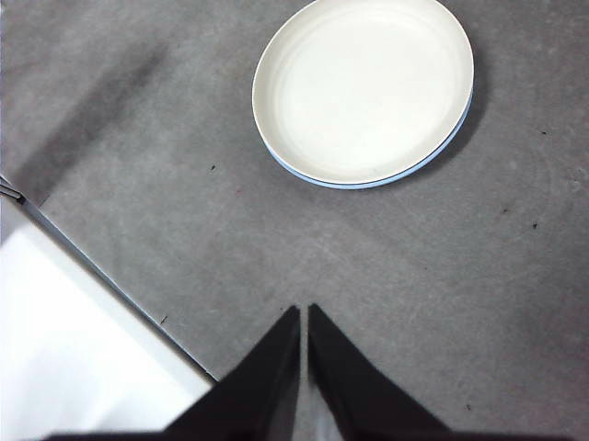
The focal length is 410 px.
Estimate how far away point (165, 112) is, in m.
0.473
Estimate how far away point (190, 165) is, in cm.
43.9
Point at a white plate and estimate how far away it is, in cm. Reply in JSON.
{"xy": [363, 82], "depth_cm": 40.7}
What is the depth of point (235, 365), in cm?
35.5
